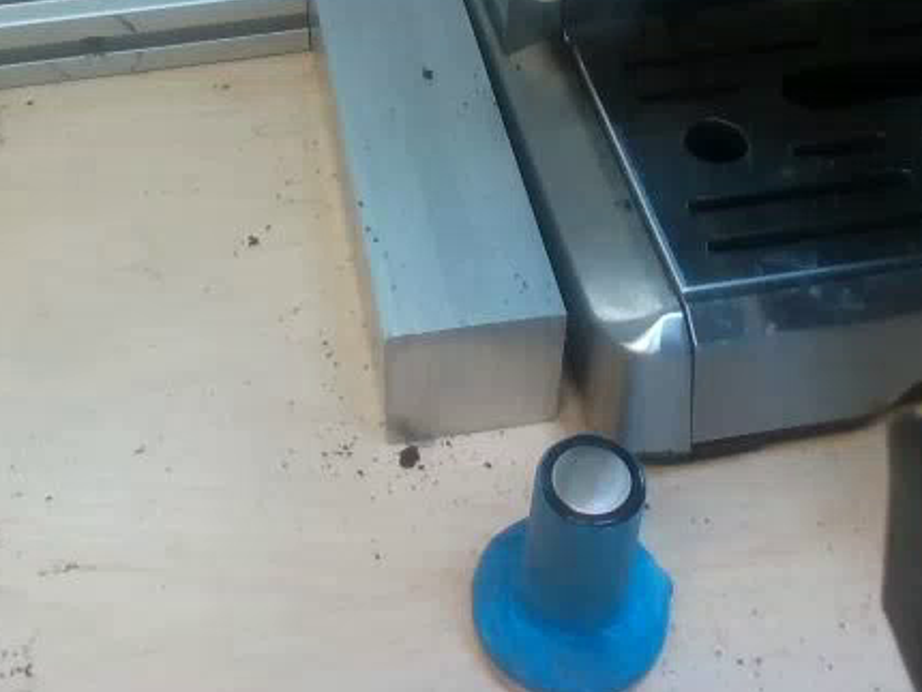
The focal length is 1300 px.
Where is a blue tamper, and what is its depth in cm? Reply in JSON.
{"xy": [569, 592], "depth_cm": 30.7}
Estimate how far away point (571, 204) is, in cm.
37.2
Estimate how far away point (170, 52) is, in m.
0.489
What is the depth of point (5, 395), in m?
0.392
